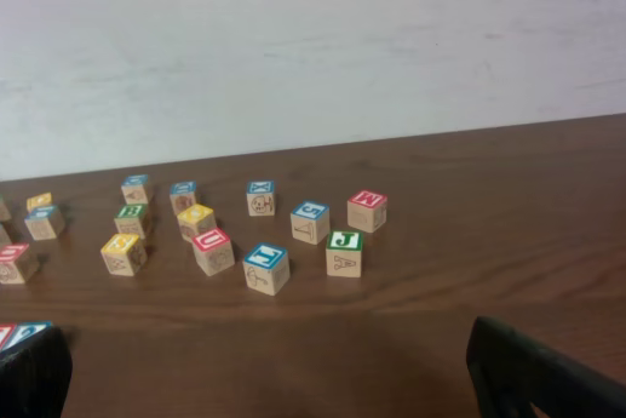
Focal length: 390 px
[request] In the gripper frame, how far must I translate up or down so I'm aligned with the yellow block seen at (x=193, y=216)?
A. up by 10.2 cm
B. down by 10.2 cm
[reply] B.
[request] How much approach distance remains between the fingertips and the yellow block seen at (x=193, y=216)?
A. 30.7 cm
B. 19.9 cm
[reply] A.
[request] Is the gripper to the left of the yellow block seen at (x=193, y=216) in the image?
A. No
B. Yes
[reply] A.
